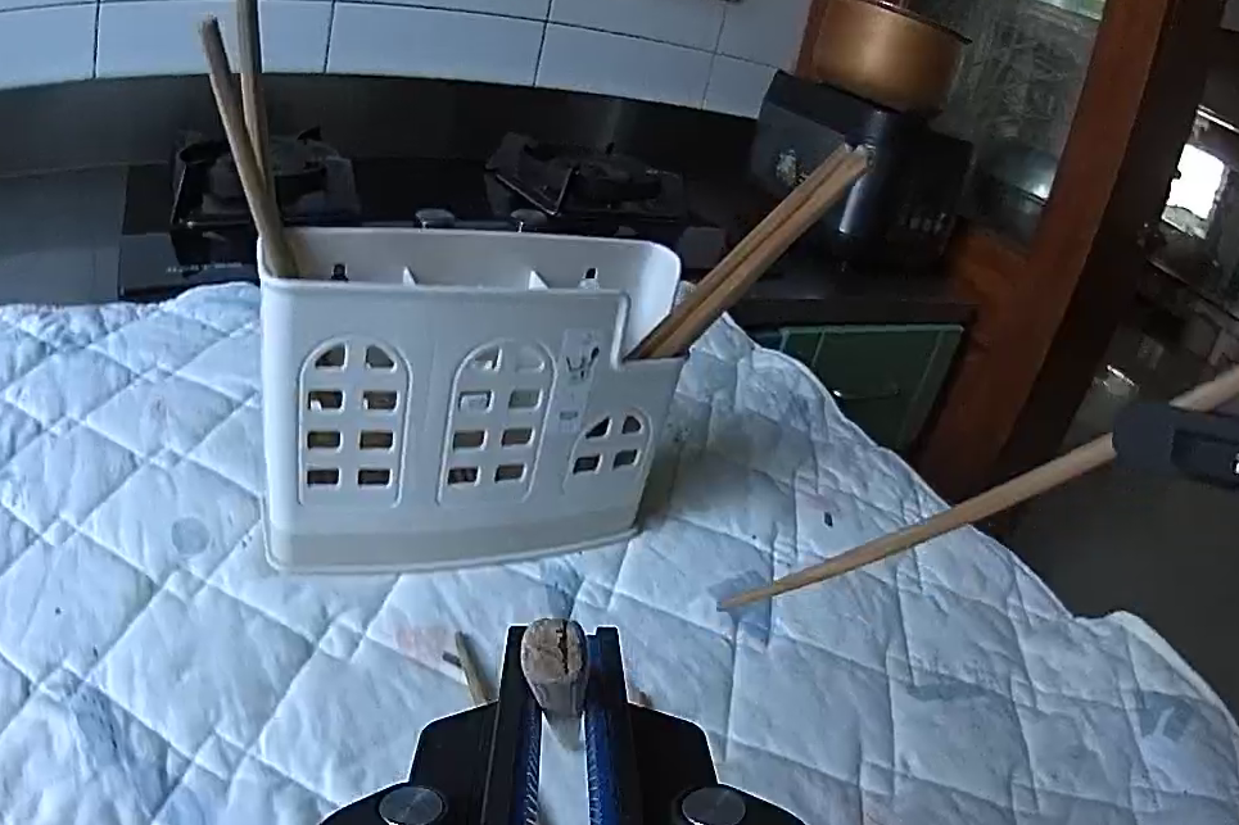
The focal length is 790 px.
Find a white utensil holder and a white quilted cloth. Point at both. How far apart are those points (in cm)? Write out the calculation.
White utensil holder: pixel (453, 400), depth ≈ 32.3 cm
White quilted cloth: pixel (32, 654), depth ≈ 27.1 cm
Difference in the image plane ≈ 20.9 cm
Depth difference = 32.3 − 27.1 = 5.2 cm
Straight-line distance = √(difference in the image plane² + depth difference²) = √(20.9² + 5.2²) = 21.5 cm
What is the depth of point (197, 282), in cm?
62.3
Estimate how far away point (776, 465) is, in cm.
51.3
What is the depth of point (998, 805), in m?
0.303
